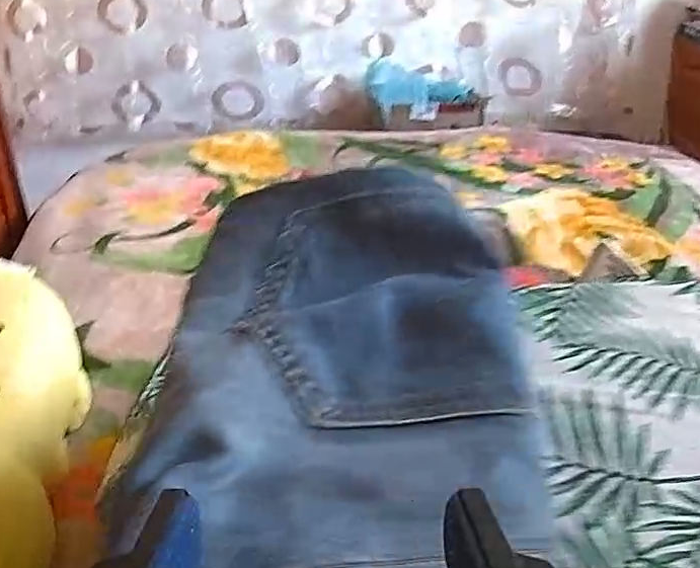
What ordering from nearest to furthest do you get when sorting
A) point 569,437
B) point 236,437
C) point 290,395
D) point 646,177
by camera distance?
point 236,437 < point 290,395 < point 569,437 < point 646,177

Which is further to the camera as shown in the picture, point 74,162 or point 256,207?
point 74,162

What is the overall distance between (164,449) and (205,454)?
0.01 meters

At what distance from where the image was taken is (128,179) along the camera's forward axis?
100.9 centimetres

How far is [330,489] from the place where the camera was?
0.19 meters

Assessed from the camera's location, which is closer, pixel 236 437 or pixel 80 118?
pixel 236 437

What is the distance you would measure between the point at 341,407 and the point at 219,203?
76.7 cm

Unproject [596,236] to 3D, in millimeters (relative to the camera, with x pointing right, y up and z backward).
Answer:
(393, 83, -952)

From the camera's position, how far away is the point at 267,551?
16.4 centimetres

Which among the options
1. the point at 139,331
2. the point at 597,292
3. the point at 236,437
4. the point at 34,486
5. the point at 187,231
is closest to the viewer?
the point at 236,437

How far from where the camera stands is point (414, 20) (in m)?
1.80

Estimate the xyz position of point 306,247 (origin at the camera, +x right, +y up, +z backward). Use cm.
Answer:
(-2.1, 1.7, -29.8)

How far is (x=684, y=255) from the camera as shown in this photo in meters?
0.93

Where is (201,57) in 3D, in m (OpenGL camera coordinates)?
(-0.434, 0.686, -1.756)

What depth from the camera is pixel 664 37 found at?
189.0 centimetres

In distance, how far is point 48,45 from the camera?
5.430 feet

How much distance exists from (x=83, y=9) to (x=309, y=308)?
176.3cm

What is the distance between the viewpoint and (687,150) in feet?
6.32

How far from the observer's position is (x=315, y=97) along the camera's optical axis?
6.156ft

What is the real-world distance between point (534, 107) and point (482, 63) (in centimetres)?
23.2

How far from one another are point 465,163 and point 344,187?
89.8 cm

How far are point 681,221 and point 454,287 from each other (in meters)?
0.95

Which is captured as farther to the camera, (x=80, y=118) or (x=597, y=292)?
(x=80, y=118)
